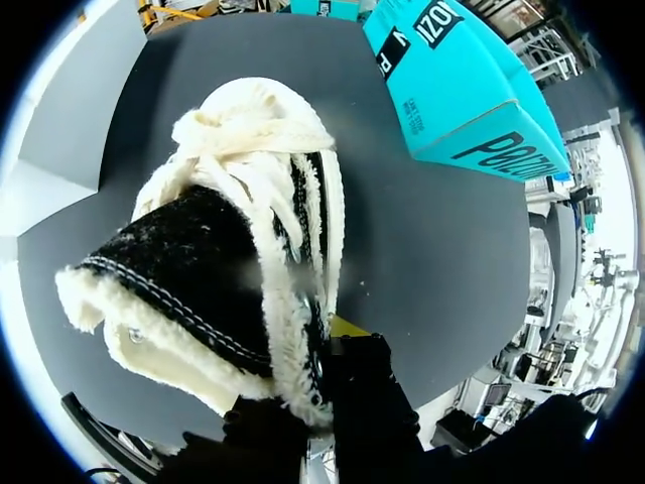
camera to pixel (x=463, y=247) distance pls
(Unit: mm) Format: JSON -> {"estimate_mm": 253}
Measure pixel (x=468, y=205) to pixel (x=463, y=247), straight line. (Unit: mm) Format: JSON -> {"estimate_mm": 65}
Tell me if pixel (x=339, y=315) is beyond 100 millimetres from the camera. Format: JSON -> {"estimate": true}
